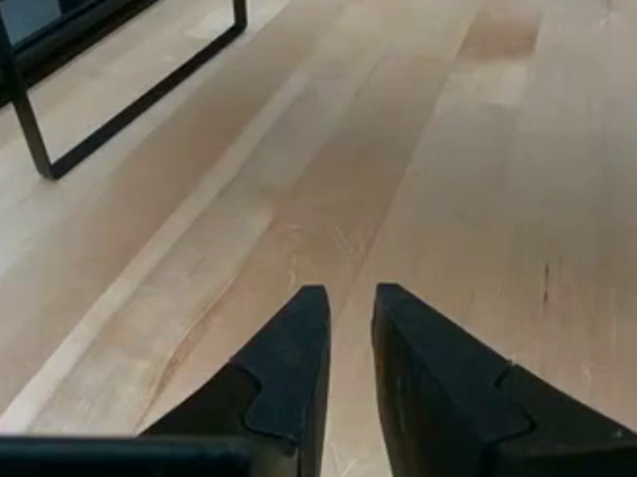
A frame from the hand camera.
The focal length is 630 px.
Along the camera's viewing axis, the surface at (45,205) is thirty centimetres out.
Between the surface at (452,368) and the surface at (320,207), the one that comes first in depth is the surface at (452,368).
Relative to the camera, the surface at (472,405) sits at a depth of seven centimetres.
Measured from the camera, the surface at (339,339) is twenty-four centimetres away.
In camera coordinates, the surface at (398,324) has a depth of nine centimetres.
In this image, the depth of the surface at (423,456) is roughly eight centimetres.
